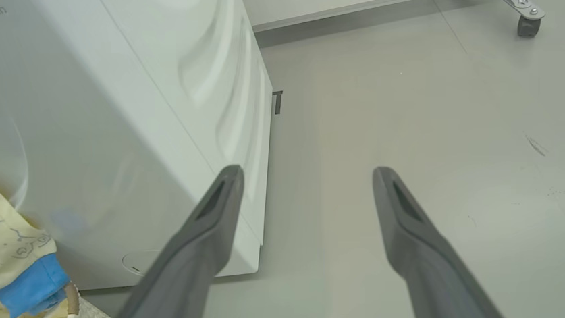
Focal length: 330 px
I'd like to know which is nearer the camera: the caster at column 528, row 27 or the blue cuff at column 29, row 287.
the blue cuff

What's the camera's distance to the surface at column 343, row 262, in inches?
approximately 18.4 in

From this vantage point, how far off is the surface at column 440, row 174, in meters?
approximately 0.516 m

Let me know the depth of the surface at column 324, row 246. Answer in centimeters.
approximately 49.0 cm

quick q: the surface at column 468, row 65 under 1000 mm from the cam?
yes

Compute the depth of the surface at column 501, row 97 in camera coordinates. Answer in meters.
approximately 0.587 m

